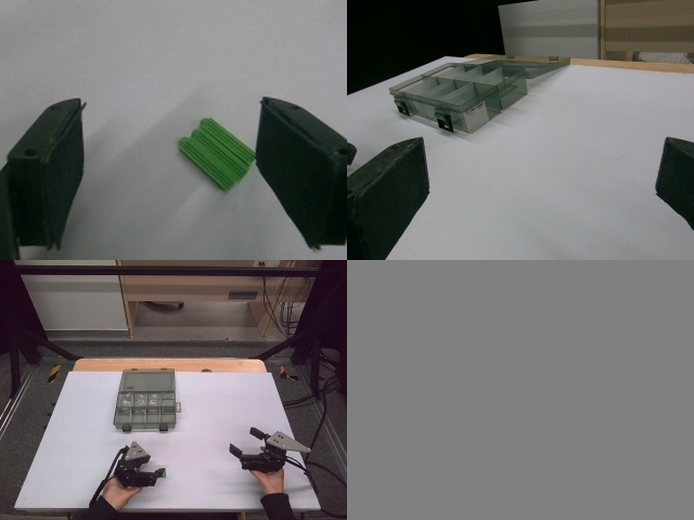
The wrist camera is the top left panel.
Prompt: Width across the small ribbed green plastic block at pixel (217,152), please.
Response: around 0.026m

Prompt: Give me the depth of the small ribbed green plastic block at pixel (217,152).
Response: around 0.125m

